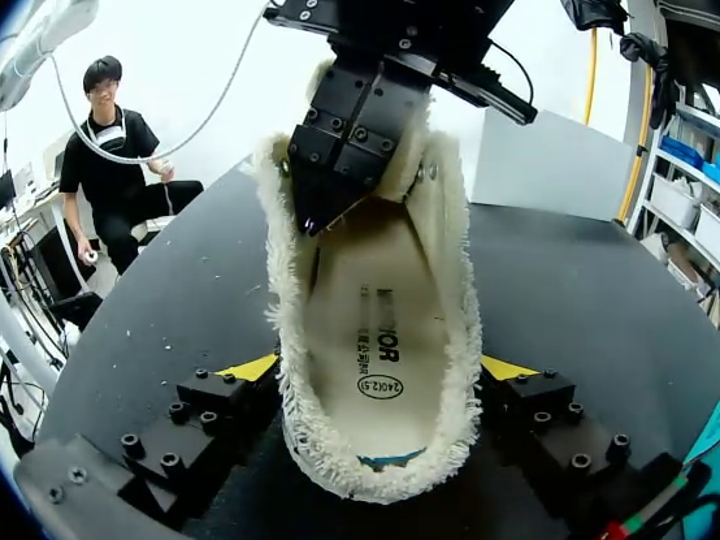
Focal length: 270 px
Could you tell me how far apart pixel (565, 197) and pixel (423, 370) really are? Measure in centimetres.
36.7 cm
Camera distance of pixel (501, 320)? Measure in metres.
0.157 m
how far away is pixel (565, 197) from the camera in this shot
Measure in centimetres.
30.3 cm
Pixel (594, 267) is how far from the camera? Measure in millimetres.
206 mm
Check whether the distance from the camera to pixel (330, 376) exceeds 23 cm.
nope
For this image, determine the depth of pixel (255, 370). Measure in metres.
0.091 m
